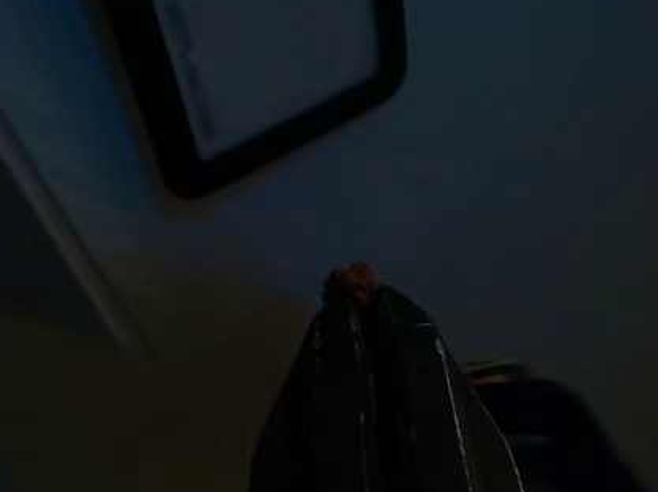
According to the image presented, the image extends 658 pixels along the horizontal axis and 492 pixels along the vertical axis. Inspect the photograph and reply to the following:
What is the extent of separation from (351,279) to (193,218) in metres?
0.035

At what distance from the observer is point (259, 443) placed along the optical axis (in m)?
0.082

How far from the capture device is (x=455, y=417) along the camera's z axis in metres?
0.074

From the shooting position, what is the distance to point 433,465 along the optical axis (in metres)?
0.069

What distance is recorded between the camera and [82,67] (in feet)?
0.329

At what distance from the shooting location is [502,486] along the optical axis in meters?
0.068

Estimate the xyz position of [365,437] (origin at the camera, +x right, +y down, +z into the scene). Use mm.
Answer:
(4, 22, 76)

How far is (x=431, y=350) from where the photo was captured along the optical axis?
0.280 ft

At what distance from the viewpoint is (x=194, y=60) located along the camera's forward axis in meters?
0.111

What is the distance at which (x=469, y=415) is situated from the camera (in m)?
0.077

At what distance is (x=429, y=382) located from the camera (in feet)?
0.259

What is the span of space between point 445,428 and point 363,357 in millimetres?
18

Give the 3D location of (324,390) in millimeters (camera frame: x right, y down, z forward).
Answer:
(-1, 18, 81)

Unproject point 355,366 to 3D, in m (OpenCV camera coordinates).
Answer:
(0.004, 0.016, 0.086)
